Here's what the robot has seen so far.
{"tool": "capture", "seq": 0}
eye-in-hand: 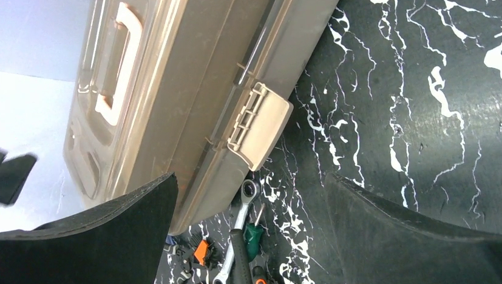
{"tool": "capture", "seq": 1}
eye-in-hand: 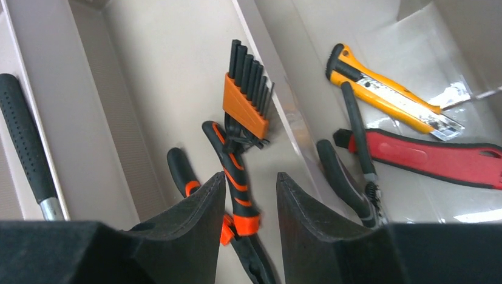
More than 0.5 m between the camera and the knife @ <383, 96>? No
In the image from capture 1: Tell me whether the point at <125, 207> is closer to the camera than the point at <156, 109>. Yes
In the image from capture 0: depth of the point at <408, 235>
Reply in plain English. The depth of the point at <408, 235> is 0.070 m.
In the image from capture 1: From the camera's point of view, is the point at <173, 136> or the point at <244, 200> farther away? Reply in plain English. Between the point at <244, 200> and the point at <173, 136>, the greater distance from the camera belongs to the point at <173, 136>.
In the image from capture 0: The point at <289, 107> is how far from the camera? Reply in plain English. The point at <289, 107> has a depth from the camera of 0.274 m.
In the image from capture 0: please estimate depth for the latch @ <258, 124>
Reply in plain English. The latch @ <258, 124> appears at a camera distance of 0.300 m.
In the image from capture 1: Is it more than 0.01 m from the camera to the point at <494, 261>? Yes
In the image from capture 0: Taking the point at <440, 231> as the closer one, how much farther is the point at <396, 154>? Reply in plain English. The offset in depth of the point at <396, 154> relative to the point at <440, 231> is 0.220 m.
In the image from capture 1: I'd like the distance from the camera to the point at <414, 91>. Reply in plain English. Looking through the camera, the point at <414, 91> is about 0.263 m away.
